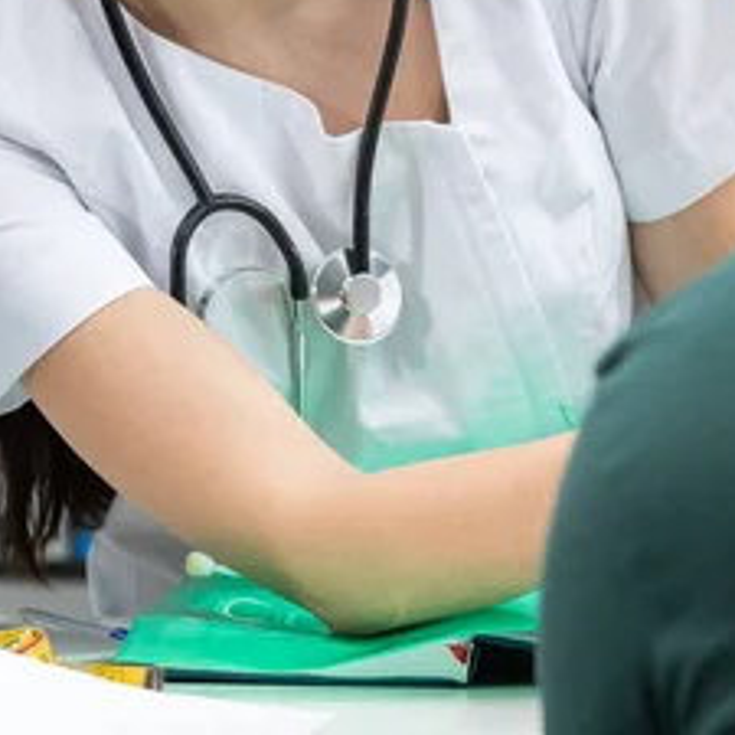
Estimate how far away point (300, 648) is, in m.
2.692
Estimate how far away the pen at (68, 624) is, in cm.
280.0
